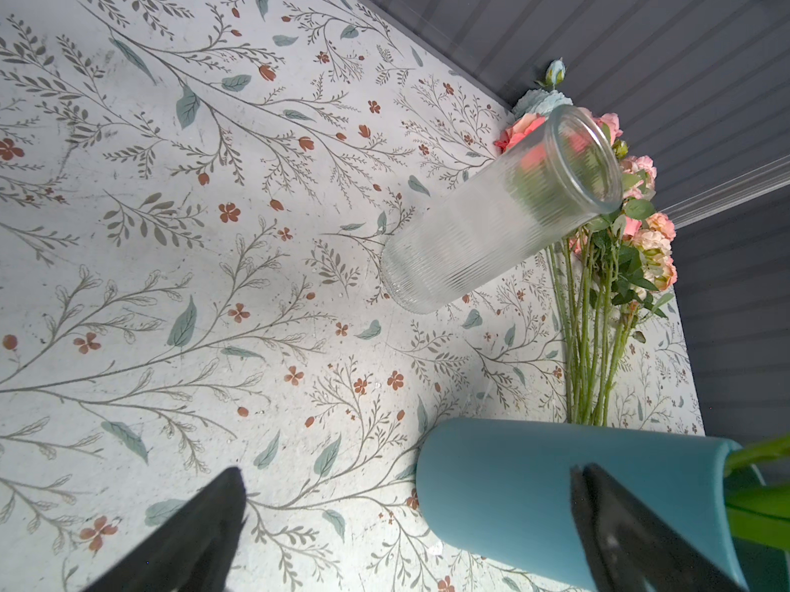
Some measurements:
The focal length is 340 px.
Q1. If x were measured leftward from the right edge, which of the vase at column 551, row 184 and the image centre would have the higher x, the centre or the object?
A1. The centre

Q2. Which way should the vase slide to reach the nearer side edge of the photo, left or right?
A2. Right

